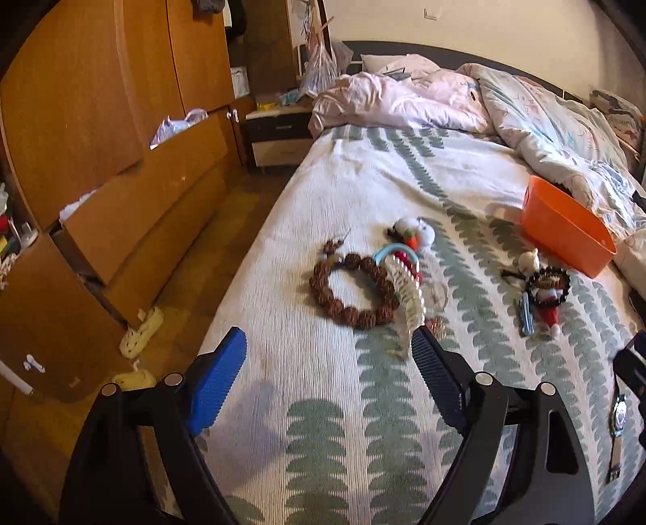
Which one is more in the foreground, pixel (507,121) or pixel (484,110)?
Closer: pixel (507,121)

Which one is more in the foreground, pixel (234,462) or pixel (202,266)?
Closer: pixel (234,462)

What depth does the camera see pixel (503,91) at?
The depth is 0.681 meters.

